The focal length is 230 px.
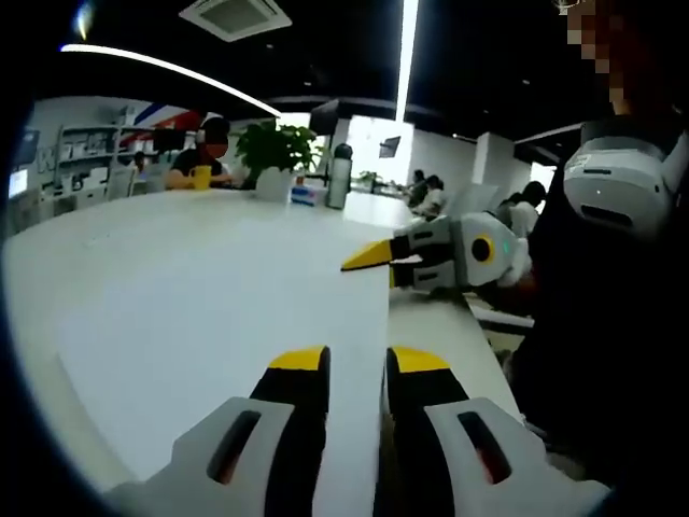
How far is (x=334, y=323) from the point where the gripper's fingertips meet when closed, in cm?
3.3

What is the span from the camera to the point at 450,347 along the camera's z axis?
16.8 cm

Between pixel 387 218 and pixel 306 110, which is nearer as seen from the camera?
pixel 387 218

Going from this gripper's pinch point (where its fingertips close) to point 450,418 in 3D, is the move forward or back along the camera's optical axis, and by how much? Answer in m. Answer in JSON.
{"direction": "back", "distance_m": 0.076}

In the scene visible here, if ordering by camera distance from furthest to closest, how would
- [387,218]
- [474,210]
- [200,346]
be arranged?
[474,210]
[387,218]
[200,346]

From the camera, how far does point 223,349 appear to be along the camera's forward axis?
0.373 feet

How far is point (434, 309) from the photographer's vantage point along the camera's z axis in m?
0.227

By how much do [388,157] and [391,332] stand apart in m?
3.238

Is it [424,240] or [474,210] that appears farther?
[474,210]

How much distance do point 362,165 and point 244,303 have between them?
558.6 centimetres

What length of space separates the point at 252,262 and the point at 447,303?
0.223 metres

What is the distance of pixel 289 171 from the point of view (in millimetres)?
766

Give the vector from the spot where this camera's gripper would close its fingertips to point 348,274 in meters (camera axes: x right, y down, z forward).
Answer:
(-0.004, -0.029, 0.094)

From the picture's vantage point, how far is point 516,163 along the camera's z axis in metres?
3.947

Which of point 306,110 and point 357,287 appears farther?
point 306,110

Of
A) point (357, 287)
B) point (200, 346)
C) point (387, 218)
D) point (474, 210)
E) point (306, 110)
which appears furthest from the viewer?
point (306, 110)

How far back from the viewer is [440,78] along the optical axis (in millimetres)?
2733

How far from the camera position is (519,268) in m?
0.184

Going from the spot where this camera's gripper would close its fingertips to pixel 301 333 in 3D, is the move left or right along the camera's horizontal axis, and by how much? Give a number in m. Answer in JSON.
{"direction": "left", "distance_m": 0.033}

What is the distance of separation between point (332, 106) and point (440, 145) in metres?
4.102

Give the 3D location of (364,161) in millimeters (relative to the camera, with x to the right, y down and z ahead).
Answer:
(233, -2235, 5282)

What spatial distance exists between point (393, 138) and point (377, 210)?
2.480 m

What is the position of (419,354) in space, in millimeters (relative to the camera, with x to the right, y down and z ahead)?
(30, 48, 96)

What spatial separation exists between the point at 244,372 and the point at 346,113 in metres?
6.160

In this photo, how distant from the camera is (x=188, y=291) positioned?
154 millimetres

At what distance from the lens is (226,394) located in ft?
0.288

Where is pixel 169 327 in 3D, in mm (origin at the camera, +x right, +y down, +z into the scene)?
(-127, 52, 111)
